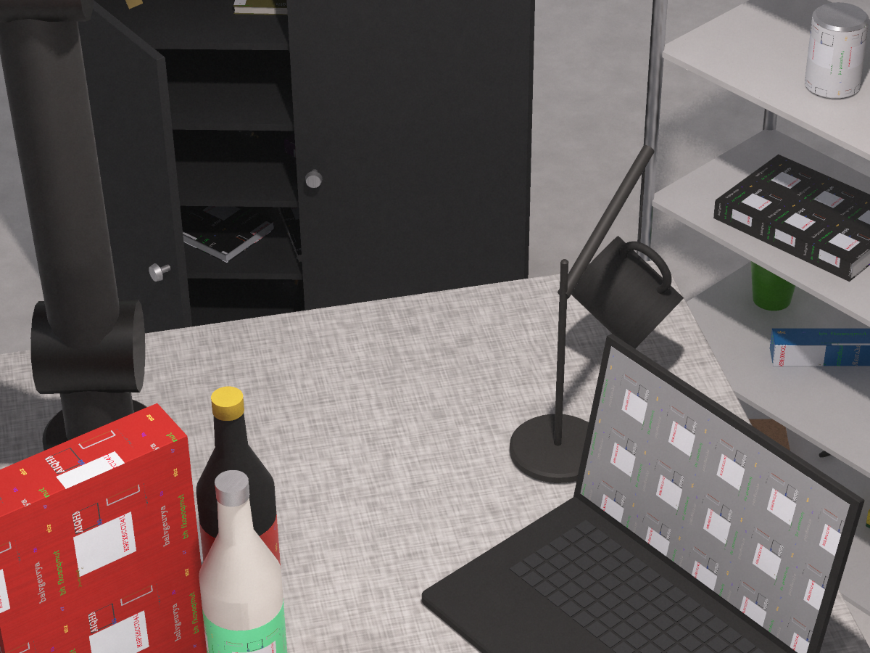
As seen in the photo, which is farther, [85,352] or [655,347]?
[655,347]

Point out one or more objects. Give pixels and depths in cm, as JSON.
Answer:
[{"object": "laptop", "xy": [664, 537], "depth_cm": 217.3}, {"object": "mug", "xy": [627, 291], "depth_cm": 234.9}]

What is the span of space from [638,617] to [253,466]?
0.432m

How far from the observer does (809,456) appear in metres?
3.358

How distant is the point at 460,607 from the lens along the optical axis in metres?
2.134

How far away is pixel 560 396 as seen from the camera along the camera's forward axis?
7.487 ft

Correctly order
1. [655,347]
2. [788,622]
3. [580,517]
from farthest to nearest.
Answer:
[655,347]
[580,517]
[788,622]

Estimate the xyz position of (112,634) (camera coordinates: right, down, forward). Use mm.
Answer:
(-306, 292, 1979)

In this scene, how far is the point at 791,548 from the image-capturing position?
2040mm

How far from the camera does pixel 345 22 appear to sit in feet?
10.452

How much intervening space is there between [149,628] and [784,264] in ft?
4.111

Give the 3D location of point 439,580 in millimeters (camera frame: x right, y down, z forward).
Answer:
(5, 264, 2167)

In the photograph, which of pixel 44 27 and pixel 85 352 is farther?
pixel 85 352

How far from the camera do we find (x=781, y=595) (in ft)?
6.782

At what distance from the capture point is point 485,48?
3.205 metres

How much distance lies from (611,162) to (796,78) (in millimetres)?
1222

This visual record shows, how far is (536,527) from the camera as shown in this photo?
2.227m

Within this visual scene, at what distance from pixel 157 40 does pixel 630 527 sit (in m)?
1.378
